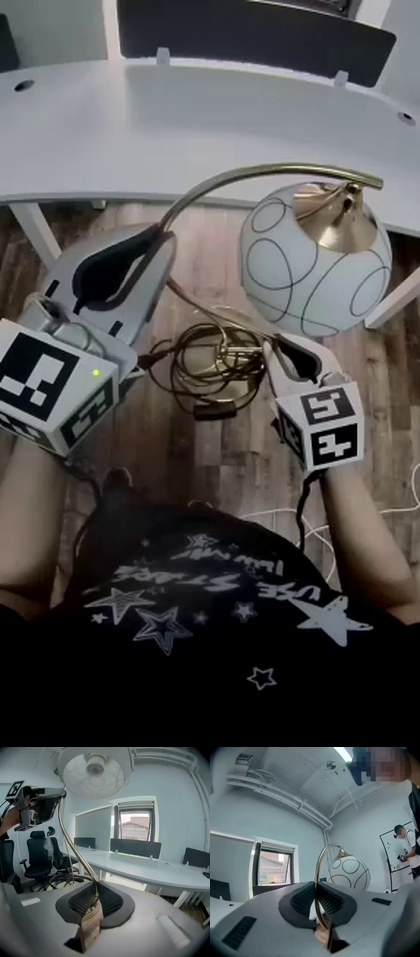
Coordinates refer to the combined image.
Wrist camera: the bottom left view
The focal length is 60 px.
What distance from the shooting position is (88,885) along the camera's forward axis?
0.09m

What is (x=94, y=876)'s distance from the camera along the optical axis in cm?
10.1

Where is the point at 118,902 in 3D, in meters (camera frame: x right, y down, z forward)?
(0.017, 0.063, 0.065)

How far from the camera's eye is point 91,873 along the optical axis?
0.332 ft

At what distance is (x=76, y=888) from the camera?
0.249 feet

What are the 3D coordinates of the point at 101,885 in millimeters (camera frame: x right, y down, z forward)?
(-6, 57, 96)

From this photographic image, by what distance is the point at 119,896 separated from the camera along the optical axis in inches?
2.55

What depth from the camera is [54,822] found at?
3.265 feet

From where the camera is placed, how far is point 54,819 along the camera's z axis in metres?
0.97

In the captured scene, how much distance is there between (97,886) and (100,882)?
0.035 feet

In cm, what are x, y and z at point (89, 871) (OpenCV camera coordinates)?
(-2.6, 3.4, 10.1)

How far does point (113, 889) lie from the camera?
0.08 meters

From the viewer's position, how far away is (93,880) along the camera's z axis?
0.10m
